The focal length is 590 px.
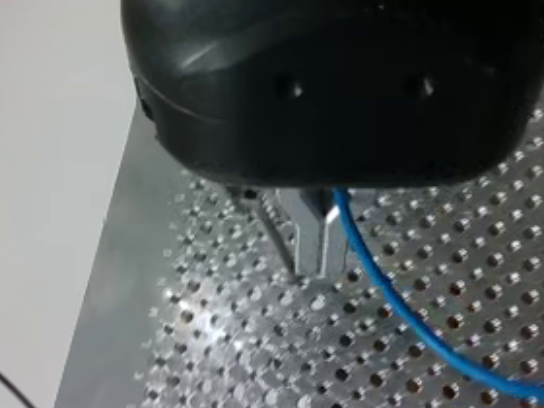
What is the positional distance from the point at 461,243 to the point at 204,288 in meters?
0.160

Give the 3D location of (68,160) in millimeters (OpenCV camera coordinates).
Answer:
(-148, -32, 432)

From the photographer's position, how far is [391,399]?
13.12 inches

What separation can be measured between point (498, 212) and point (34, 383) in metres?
0.309

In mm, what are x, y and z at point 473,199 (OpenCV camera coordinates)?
(124, -3, 365)

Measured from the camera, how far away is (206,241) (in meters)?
0.384

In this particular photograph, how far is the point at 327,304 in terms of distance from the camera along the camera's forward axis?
0.356 m

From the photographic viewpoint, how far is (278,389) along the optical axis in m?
0.342

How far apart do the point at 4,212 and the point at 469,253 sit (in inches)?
12.49

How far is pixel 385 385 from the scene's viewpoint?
1.093 feet

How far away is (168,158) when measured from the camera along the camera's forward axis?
1.355 feet

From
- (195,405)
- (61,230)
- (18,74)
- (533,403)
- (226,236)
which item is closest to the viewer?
(533,403)

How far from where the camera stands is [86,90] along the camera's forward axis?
0.455 m

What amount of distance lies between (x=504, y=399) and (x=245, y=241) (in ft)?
0.576

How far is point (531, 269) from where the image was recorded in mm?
347

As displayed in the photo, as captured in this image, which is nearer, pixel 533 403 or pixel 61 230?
pixel 533 403

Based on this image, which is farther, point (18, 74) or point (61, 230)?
point (18, 74)
